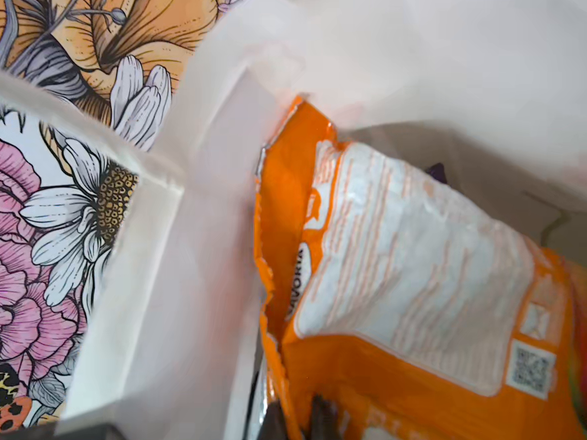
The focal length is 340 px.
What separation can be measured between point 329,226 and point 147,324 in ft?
0.17

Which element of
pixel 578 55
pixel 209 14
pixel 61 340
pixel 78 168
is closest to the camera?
pixel 578 55

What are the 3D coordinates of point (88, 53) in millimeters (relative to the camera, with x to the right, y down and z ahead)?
(-219, -166, 366)

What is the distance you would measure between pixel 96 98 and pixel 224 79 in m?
0.37

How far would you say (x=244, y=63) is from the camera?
8.2 cm

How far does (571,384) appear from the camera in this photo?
92 mm

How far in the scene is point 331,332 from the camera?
92 millimetres

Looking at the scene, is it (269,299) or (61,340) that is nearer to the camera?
(269,299)

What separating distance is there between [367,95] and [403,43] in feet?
0.06

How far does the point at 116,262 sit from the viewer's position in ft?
0.24

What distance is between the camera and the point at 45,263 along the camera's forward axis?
1.258 feet

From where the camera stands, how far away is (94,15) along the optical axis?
1.190 ft

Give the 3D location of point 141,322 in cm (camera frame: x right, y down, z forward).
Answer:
(-3.5, 2.2, 7.6)

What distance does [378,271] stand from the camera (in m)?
0.09

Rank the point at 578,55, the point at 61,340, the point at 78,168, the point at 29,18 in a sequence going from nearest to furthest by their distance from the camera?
the point at 578,55 < the point at 29,18 < the point at 78,168 < the point at 61,340

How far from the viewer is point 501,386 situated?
90 mm

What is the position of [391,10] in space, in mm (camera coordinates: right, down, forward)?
(21, -43, 74)

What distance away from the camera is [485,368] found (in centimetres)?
9.1

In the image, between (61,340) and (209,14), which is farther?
(209,14)

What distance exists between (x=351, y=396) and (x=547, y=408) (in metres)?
0.05

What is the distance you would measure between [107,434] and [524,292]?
0.356ft
